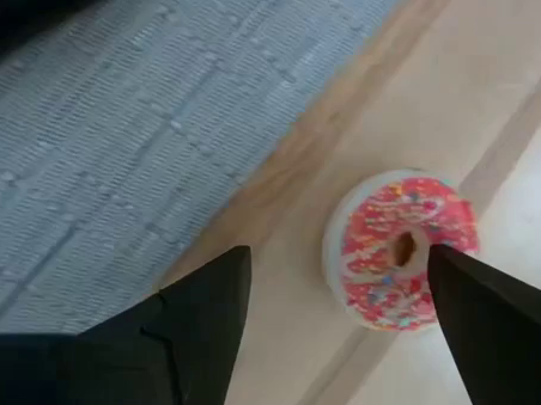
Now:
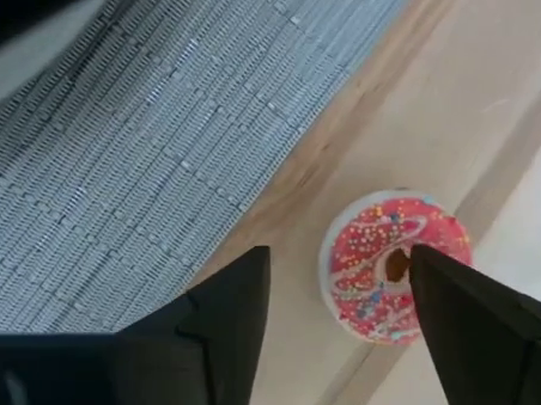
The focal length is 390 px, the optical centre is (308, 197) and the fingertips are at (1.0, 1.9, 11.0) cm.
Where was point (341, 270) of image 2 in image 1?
[355, 251]
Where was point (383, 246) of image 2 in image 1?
[400, 227]
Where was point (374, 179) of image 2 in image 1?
[379, 157]
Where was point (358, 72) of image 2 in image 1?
[371, 39]
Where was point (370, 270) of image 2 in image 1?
[385, 252]
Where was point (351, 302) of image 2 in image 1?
[363, 286]
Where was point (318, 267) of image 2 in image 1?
[322, 249]
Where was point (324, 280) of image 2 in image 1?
[333, 262]
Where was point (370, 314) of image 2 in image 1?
[382, 299]
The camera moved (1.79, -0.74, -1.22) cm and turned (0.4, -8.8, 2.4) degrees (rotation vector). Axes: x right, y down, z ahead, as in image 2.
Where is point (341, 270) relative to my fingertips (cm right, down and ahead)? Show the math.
Match in image 1: (355, 251)
Lens distortion: small
Corrected for the turn = (355, 251) rotated by (-0.4, 8.8, -2.4) degrees = (420, 252)
Parallax in x = 420 - 341 = 79 px
Pixels from centre = 420 - 308 = 112 px
Depth = (focal length · move right - pixels from centre · move ahead) / parallax = (390 · 1.79 - 112 · (-1.22)) / 79 = (698.1 - (-136.64)) / 79 = 834.74 / 79 = 10.6 cm
Right of the camera = (x - centre x) · depth / focal length = (341 - 308) · 10.6 / 390 = 0.9 cm
Down from the camera = (y - centre y) · depth / focal length = (270 - 197) · 10.6 / 390 = 2.0 cm
Offset = (right, down, depth) - fingertips = (0.9, 2.0, 10.6) - (1.0, 1.9, 11.0) = (-0.1, 0.1, -0.4) cm
Between the fingers? yes
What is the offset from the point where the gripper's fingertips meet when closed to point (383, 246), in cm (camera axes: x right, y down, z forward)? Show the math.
Match in image 1: (400, 227)
Lens distortion: small
Corrected for the turn = (400, 227) rotated by (-0.4, 8.8, -2.4) degrees = (468, 226)
Parallax in x = 468 - 383 = 85 px
Pixels from centre = 468 - 308 = 160 px
Depth = (focal length · move right - pixels from centre · move ahead) / parallax = (390 · 1.79 - 160 · (-1.22)) / 85 = (698.1 - (-195.2)) / 85 = 893.3 / 85 = 10.5 cm
Right of the camera = (x - centre x) · depth / focal length = (383 - 308) · 10.5 / 390 = 2.0 cm
Down from the camera = (y - centre y) · depth / focal length = (246 - 197) · 10.5 / 390 = 1.3 cm
Offset = (right, down, depth) - fingertips = (2.0, 1.3, 10.5) - (1.0, 1.9, 11.0) = (1.0, -0.6, -0.5) cm
Between the fingers? yes
